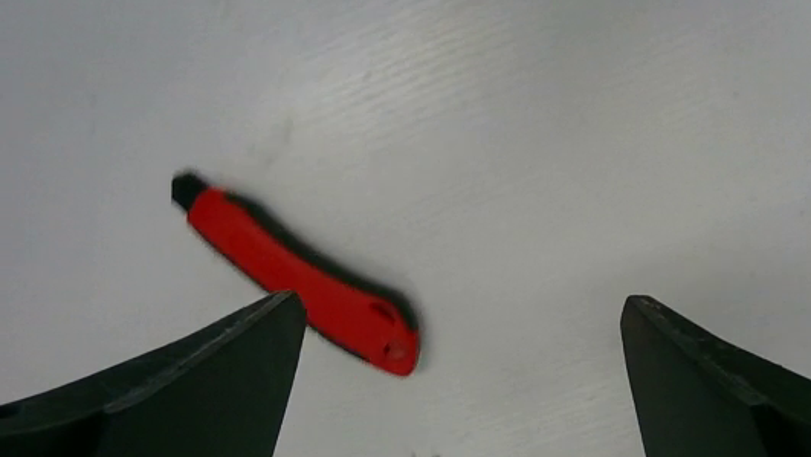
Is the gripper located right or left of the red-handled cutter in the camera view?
right
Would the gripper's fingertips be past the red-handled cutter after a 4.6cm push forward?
no
